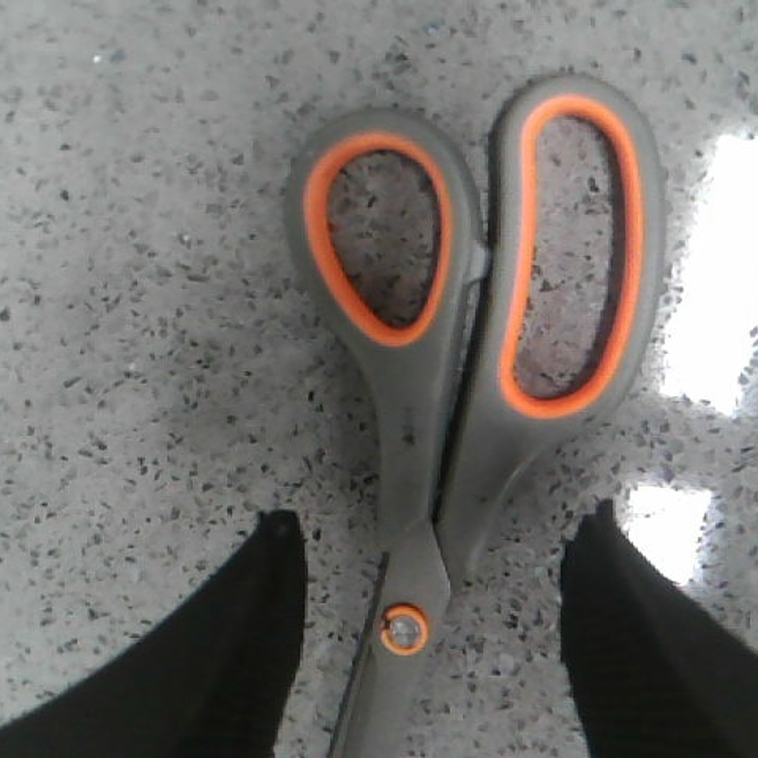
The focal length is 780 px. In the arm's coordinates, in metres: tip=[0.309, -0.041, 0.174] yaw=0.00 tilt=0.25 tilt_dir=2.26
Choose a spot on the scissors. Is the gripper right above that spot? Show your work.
Scissors: at (457, 454)
Spot straight below the gripper: (467, 469)
Gap right in the image ~ -0.002 m
Gap up in the image ~ 0.003 m
Image right, in the arm's axes = (cos(yaw), sin(yaw)) = (cos(0.00), sin(0.00)) = (1.000, 0.000)
Image up, in the arm's axes = (-sin(yaw), cos(yaw)) = (0.000, 1.000)
Move = gap right * image right + gap up * image up = -0.002 * (1.000, 0.000) + 0.003 * (0.000, 1.000) = (-0.002, 0.003) m
New position = tip + move = (0.309, -0.041) + (-0.002, 0.003) = (0.307, -0.038) m
Distance to move = sqrt((-0.002)**2 + 0.003**2) = 0.004 m
Lined up (within 0.02 m)? 0.004 < 0.02, so yes
